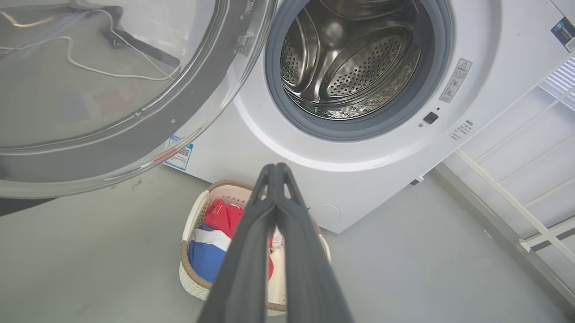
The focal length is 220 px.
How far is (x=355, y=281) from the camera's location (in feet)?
2.228

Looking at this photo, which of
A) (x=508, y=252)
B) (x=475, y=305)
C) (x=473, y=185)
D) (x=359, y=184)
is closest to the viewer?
(x=359, y=184)

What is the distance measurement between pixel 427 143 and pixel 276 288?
483 mm

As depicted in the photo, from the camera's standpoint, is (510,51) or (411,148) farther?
(411,148)

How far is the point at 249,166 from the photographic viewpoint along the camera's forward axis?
0.577 meters

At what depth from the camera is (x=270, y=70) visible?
43.8cm

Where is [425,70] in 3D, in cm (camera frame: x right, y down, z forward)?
(27.2, -16.7, 41.9)

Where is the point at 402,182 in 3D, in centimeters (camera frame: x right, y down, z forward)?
(30.3, 7.1, 56.3)

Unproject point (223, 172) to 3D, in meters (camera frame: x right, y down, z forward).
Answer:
(-0.169, 0.045, 0.601)

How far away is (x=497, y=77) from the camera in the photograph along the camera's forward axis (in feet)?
1.249

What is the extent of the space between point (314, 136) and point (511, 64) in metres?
0.387

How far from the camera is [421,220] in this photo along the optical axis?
111.8 cm

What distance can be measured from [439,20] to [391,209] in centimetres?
89.1

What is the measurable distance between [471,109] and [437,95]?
0.237 feet

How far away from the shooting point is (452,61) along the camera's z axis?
1.286 ft

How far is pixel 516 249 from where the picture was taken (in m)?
1.364

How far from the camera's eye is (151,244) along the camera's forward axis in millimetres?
485

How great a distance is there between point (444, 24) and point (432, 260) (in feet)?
3.180

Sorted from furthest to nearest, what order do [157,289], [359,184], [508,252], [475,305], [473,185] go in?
[473,185] > [508,252] > [475,305] > [359,184] > [157,289]

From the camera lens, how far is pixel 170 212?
55.3cm

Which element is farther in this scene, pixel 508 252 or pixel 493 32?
pixel 508 252

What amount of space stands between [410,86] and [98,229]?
73.1 cm

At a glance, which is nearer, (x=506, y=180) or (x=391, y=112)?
(x=391, y=112)
